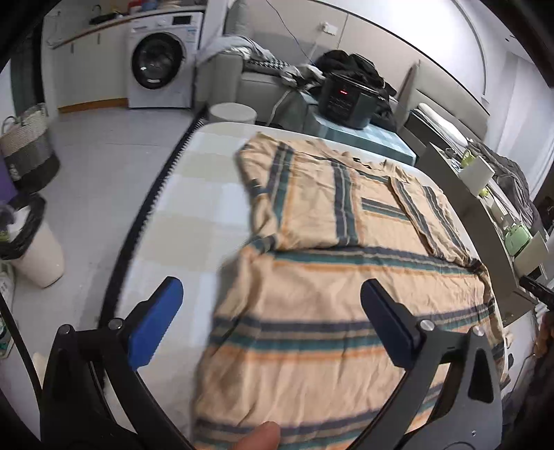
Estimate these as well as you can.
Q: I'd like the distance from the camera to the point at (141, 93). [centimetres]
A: 148.4 centimetres or so.
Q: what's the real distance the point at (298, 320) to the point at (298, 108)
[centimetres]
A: ~132.3 centimetres
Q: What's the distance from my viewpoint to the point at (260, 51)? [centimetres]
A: Close to 129.9 centimetres.
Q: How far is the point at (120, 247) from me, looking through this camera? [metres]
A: The depth is 0.739 metres.
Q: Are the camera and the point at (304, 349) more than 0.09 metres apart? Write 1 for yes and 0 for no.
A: 1
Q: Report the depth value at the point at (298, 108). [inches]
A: Approximately 48.7 inches.
